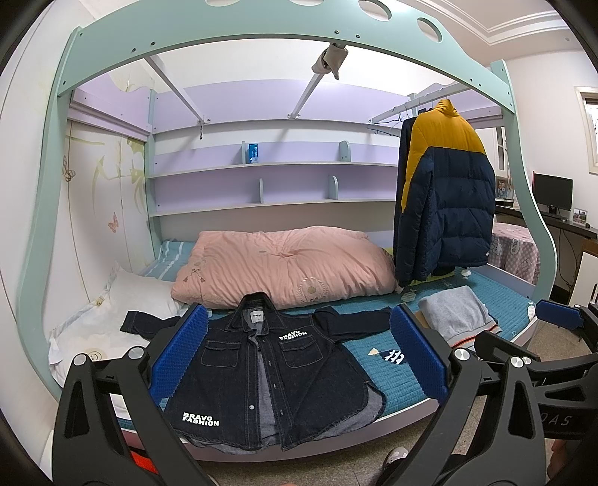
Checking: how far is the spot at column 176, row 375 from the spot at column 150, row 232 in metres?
1.505 metres or so.
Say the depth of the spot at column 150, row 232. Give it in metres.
Approximately 1.261 metres.
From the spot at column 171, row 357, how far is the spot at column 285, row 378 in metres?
Just about 0.590 metres.
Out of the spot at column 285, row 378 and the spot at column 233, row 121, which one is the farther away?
Probably the spot at column 233, row 121.
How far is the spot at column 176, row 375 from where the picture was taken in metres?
Close to 0.074 metres.
